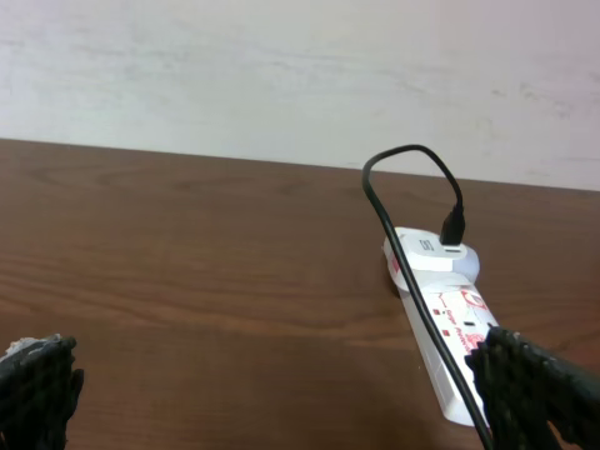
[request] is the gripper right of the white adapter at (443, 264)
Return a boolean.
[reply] false
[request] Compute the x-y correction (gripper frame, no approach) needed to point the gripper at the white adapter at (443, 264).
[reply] right 15.5 centimeters, down 11.1 centimeters
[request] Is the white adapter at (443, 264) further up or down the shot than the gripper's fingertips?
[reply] up
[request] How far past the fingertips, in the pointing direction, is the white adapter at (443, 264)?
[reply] 24.0 centimeters
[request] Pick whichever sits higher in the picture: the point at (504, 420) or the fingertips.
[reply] the fingertips
